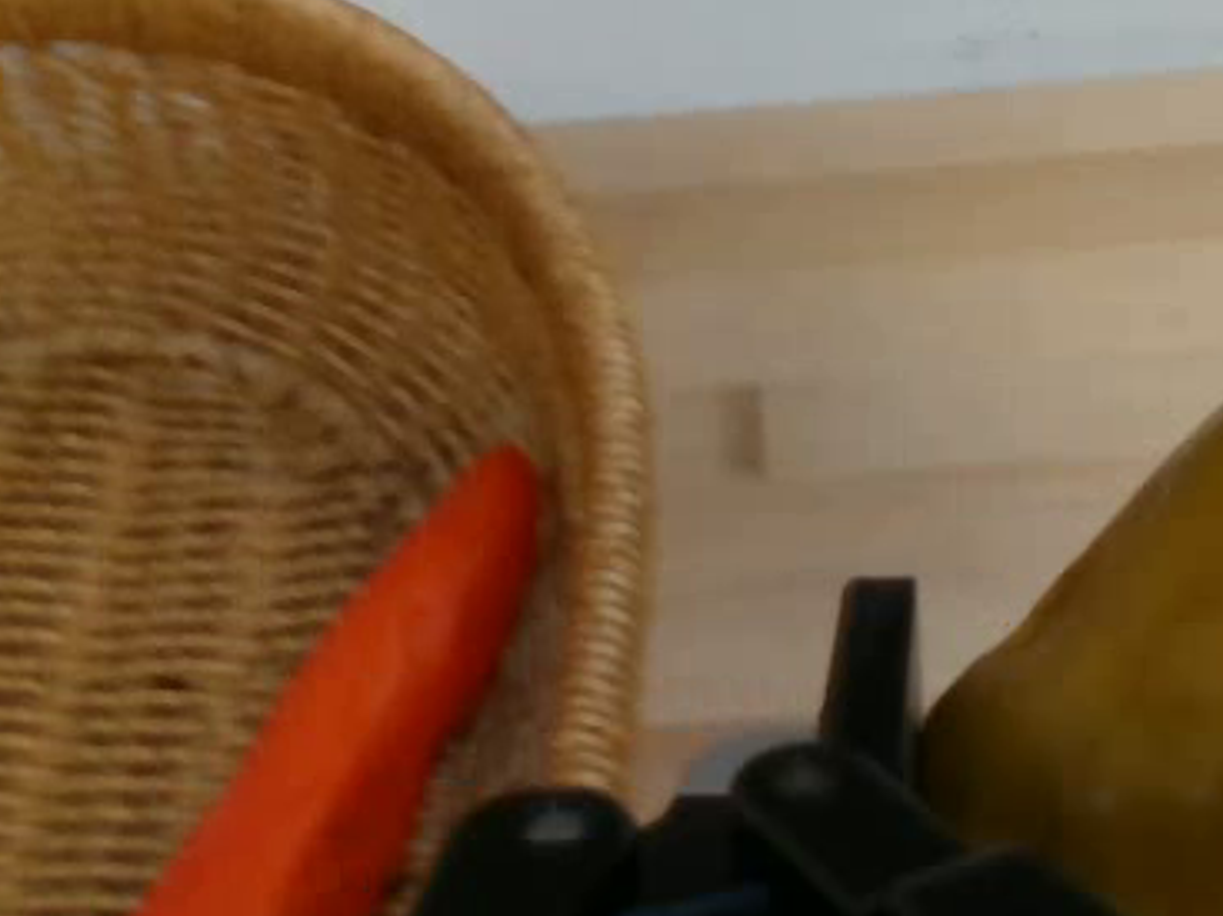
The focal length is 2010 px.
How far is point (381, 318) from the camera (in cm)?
39.3
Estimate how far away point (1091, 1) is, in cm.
46.3
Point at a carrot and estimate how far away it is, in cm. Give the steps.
Pixel: (288, 837)
Edge pixels: (244, 765), (401, 871)
Span in the image = √((401 − 244)² + (871 − 765)²) = 189 px
Real span ≈ 3.1 cm
Distance = focal length × real span / span in the image = 2010 × 3.1 / 189 = 33.0 cm
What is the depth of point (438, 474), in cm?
37.9
